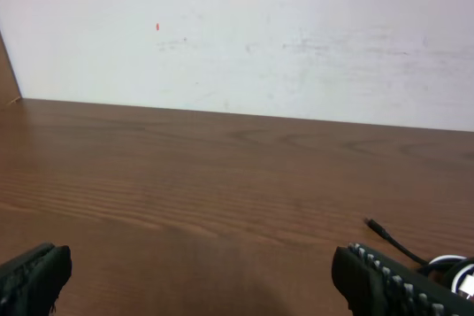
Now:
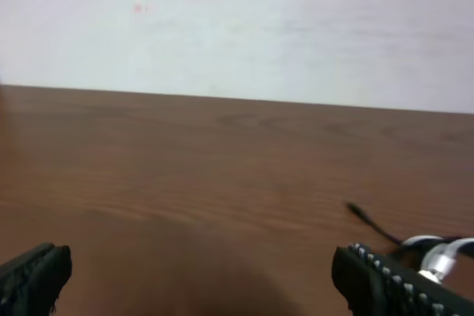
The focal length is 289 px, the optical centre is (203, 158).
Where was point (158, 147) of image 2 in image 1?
[173, 160]
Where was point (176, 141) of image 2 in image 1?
[190, 154]
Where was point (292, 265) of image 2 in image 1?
[308, 280]
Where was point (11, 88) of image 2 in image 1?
[35, 102]
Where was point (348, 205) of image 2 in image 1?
[366, 222]
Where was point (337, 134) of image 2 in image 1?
[353, 151]
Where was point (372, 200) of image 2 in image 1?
[391, 217]
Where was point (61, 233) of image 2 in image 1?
[75, 240]
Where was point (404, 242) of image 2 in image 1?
[430, 262]
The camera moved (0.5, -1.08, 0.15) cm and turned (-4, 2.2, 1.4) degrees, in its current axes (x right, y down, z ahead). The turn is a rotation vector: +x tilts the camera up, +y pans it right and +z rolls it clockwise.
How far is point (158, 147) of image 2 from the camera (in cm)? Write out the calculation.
Same point in image 1: (173, 160)
Lens distortion: small
Without the rotation = (173, 160) rotated by (4, -2.2, -1.4) degrees = (161, 141)
Parallax in y = 141 - 147 = -6 px, too small to triangulate
Depth by eye ≈ 46.1 cm
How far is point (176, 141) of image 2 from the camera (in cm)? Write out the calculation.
Same point in image 1: (190, 154)
Lens distortion: small
Without the rotation = (190, 154) rotated by (4, -2.2, -1.4) degrees = (178, 134)
Parallax in y = 134 - 141 = -7 px, too small to triangulate
Depth by eye ≈ 47.6 cm
